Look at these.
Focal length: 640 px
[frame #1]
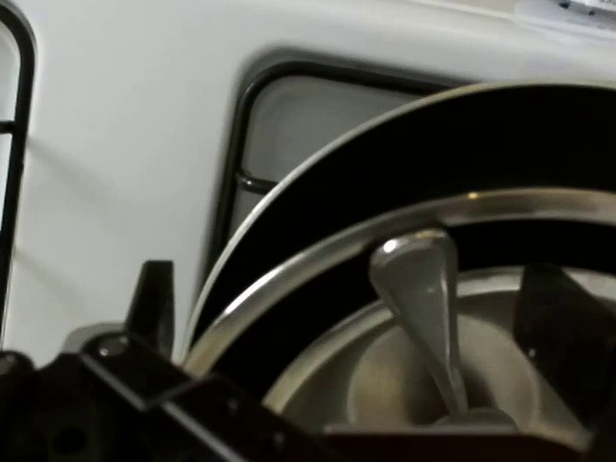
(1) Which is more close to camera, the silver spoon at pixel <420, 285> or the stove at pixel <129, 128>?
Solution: the silver spoon
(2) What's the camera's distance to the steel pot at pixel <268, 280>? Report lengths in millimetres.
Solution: about 173 mm
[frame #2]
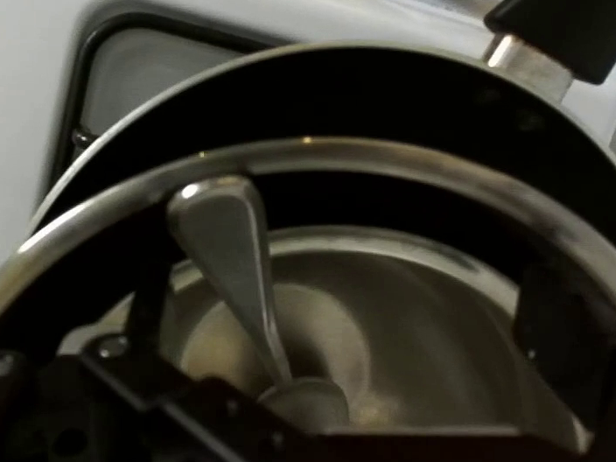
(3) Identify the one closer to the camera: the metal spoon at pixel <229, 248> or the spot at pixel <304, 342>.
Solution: the metal spoon at pixel <229, 248>
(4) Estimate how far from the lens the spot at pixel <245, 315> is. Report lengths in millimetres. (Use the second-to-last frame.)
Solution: about 173 mm
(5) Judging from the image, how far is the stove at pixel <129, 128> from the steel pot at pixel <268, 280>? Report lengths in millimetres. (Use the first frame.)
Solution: about 157 mm
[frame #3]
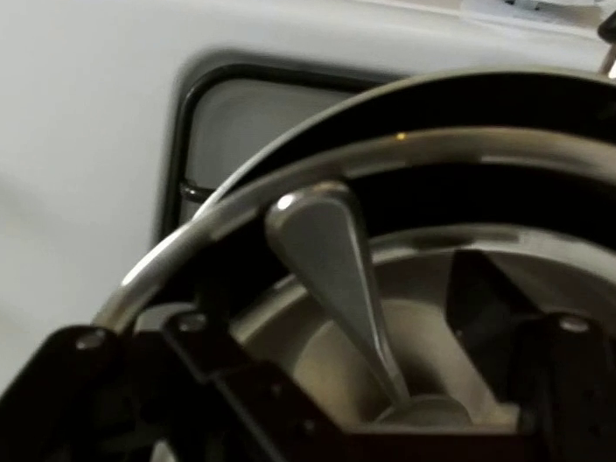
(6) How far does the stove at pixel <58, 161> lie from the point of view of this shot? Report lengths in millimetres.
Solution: about 276 mm
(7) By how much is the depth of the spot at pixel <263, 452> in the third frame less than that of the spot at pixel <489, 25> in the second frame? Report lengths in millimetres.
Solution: 155 mm
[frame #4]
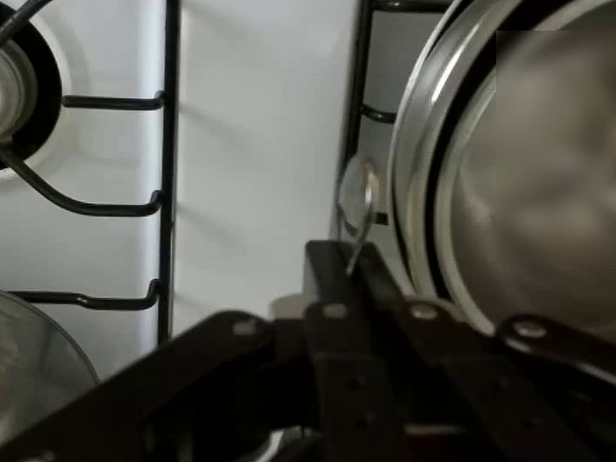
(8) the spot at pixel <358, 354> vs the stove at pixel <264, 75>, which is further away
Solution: the stove at pixel <264, 75>
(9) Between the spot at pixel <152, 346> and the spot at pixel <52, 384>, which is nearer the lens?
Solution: the spot at pixel <52, 384>
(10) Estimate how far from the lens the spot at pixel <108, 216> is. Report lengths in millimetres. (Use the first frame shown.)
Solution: about 305 mm
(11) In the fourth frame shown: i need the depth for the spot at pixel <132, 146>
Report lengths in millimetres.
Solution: about 364 mm
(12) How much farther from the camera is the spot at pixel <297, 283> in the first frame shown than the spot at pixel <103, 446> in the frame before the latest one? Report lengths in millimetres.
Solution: 63 mm
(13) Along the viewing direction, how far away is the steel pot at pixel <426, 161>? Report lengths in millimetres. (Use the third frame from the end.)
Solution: about 152 mm
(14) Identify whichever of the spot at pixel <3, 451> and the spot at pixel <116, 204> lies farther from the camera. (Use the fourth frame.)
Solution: the spot at pixel <116, 204>
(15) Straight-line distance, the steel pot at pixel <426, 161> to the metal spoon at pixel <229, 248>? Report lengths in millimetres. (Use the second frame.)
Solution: about 50 mm
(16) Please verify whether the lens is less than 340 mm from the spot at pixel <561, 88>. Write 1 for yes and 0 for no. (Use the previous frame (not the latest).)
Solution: 1
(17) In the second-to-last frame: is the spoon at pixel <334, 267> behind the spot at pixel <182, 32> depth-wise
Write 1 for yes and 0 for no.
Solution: 0
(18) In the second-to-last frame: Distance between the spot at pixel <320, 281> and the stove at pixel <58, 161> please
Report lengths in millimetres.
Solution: about 170 mm
